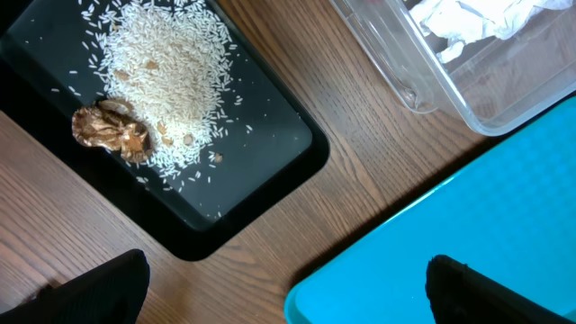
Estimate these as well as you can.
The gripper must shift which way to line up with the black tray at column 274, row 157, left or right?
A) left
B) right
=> A)
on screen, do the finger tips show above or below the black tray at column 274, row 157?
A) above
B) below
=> B)
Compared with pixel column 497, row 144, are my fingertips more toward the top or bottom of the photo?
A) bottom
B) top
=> A)
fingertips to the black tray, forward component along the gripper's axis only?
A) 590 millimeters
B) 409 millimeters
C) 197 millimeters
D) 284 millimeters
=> C)
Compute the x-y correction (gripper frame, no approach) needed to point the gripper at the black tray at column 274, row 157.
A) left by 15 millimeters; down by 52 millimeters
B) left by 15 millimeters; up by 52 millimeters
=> A)
